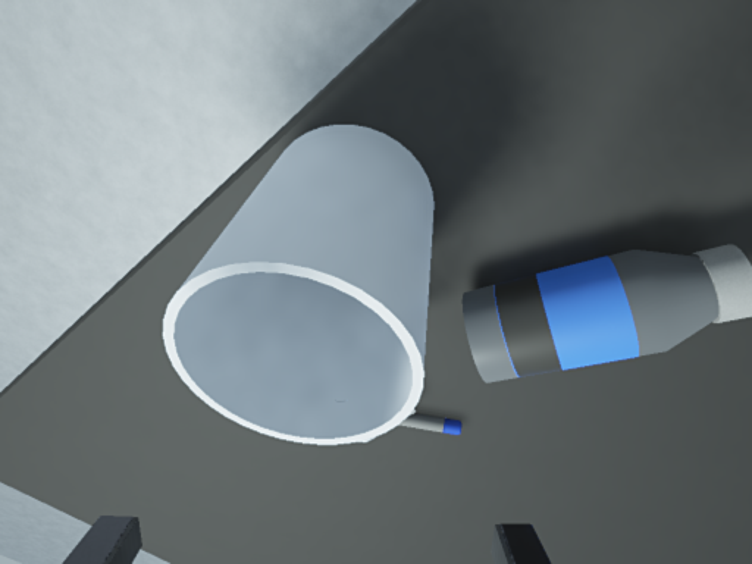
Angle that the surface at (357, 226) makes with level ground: 90°
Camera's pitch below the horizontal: 51°
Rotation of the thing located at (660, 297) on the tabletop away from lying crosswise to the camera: 25°
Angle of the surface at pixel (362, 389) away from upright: 0°
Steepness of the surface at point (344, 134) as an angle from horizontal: 90°
